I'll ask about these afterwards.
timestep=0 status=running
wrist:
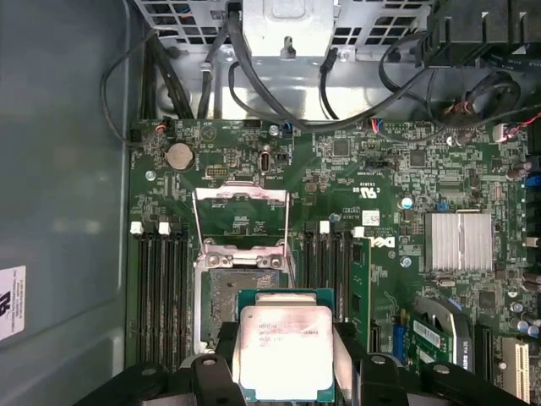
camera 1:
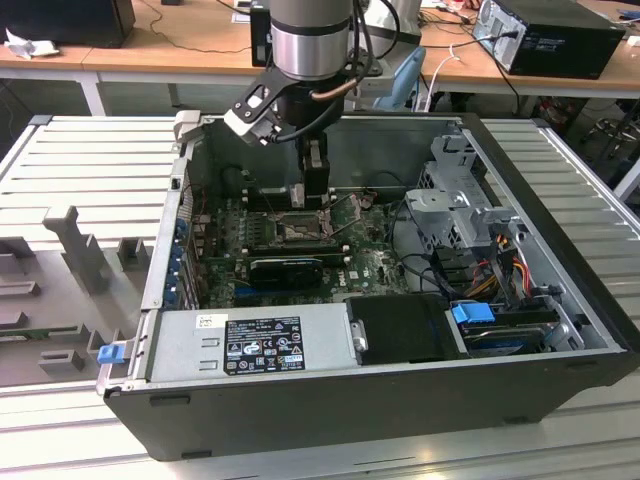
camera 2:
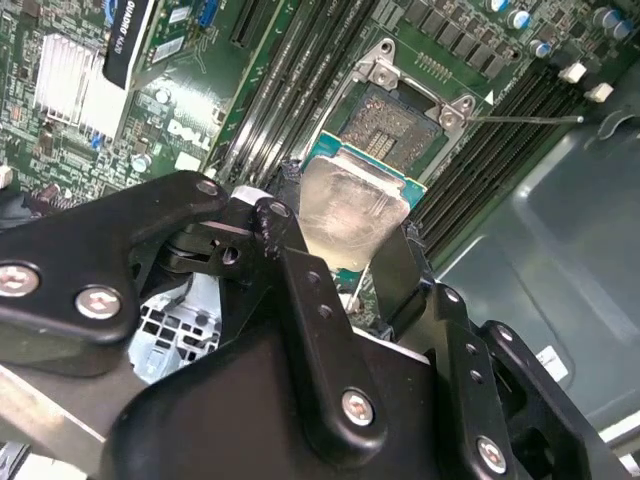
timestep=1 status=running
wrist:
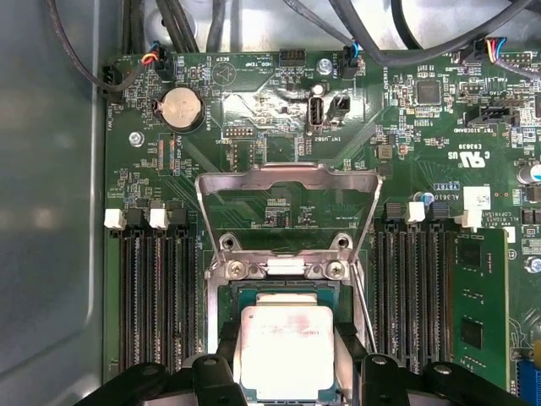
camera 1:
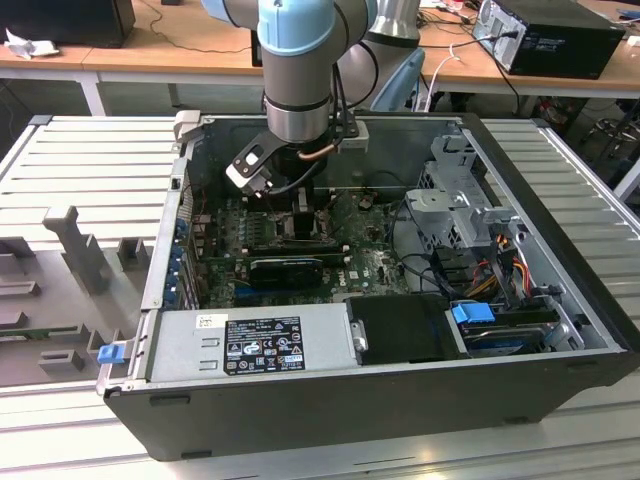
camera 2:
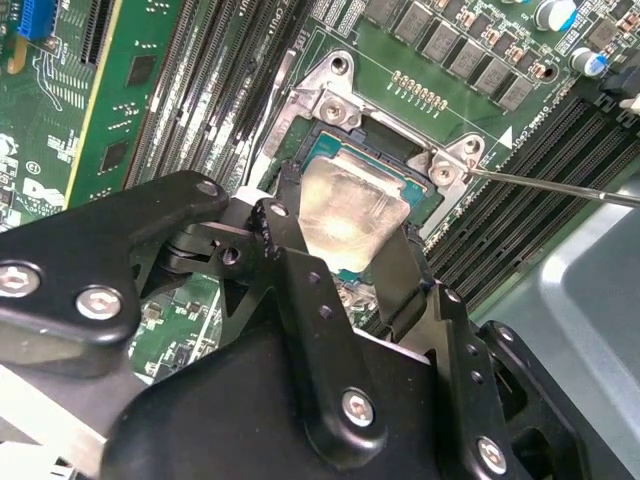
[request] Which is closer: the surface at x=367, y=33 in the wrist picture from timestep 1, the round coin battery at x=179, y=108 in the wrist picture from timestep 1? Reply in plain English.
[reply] Measured from the camera, the closer of the surface at x=367, y=33 in the wrist picture from timestep 1 and the round coin battery at x=179, y=108 in the wrist picture from timestep 1 is the surface at x=367, y=33 in the wrist picture from timestep 1.
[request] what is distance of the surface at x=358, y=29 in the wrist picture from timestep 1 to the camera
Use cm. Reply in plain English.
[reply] Measured from the camera, the surface at x=358, y=29 in the wrist picture from timestep 1 is 13.4 cm away.
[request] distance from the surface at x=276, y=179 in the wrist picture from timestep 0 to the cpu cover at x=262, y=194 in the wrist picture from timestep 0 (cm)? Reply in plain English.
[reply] A straight line from the surface at x=276, y=179 in the wrist picture from timestep 0 to the cpu cover at x=262, y=194 in the wrist picture from timestep 0 would be 1.6 cm long.
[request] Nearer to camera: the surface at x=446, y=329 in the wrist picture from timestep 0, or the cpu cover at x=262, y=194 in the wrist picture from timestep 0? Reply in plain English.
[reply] Between the surface at x=446, y=329 in the wrist picture from timestep 0 and the cpu cover at x=262, y=194 in the wrist picture from timestep 0, the one closer to the camera is the surface at x=446, y=329 in the wrist picture from timestep 0.
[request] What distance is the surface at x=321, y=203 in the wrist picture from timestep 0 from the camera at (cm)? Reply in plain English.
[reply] Looking through the camera, the surface at x=321, y=203 in the wrist picture from timestep 0 is about 25.5 cm away.
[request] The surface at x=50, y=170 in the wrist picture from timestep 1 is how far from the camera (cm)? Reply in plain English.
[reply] The distance from the camera to the surface at x=50, y=170 in the wrist picture from timestep 1 is 13.2 cm.
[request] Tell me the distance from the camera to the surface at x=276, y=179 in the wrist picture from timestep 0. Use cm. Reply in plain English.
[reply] The surface at x=276, y=179 in the wrist picture from timestep 0 sits 25.6 cm from the camera.
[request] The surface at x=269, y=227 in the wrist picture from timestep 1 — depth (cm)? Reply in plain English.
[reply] The distance from the camera to the surface at x=269, y=227 in the wrist picture from timestep 1 comes out to 16.5 cm.
